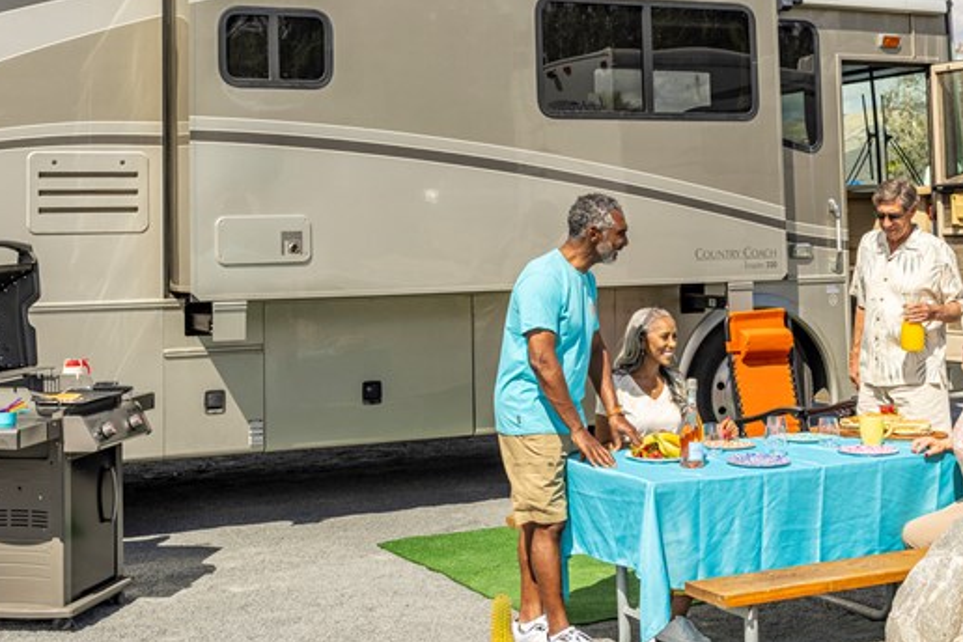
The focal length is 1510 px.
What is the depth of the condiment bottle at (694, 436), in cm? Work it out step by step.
Opposite edges: (693, 405), (693, 469)
Actual span: about 22.7 cm
Span in the image = 469 - 405 = 64 px
Distance = focal length * actual span / span in the image = 1510 * 22.7 / 64 = 535.6 cm
